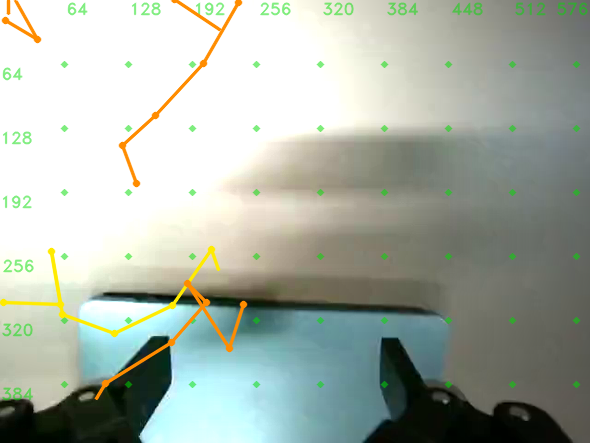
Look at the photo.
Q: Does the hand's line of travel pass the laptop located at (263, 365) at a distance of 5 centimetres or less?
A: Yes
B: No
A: A: Yes
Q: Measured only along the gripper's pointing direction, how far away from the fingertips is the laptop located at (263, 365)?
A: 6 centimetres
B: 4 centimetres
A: B: 4 centimetres
